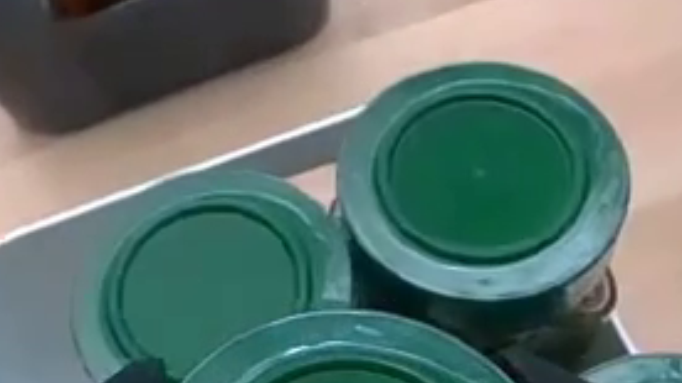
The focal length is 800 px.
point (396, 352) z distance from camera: 8.5 cm
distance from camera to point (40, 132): 27.3 cm
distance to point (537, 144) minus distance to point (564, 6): -16.1 cm
